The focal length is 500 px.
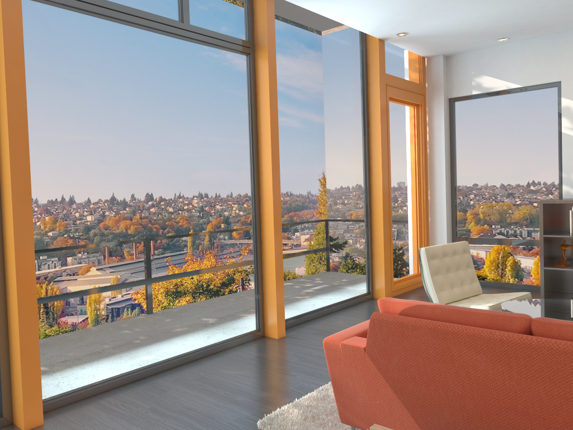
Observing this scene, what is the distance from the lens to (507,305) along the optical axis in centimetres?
363

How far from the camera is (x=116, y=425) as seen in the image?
2946 millimetres

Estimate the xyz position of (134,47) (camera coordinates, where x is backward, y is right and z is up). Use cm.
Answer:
(-368, -113, 121)

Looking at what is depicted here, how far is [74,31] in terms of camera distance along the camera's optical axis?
3.33 metres

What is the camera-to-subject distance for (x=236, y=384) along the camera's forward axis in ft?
11.5

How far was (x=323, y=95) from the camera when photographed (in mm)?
5427

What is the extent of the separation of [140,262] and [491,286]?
483 centimetres

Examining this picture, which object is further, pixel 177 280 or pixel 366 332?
pixel 177 280

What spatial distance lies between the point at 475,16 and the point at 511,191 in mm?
2352

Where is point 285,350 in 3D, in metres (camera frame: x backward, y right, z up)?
(-4.24, -0.01, -1.19)

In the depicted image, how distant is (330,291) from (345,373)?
3166 millimetres

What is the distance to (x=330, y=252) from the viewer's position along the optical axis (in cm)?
553

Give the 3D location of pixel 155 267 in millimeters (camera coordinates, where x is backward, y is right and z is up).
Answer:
(-3810, -1008, -435)

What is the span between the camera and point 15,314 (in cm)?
291

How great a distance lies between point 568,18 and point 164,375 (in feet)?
18.0

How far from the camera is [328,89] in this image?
18.1 ft

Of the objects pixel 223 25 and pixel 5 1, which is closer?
pixel 5 1

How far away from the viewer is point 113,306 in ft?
11.6

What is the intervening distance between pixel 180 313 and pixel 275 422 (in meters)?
1.44

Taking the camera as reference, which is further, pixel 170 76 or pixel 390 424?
pixel 170 76

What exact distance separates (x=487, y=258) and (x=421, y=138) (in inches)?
73.4

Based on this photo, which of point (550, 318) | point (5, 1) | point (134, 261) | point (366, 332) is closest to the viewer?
point (550, 318)

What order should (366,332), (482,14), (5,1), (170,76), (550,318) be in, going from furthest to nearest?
(482,14) > (170,76) > (5,1) > (366,332) > (550,318)
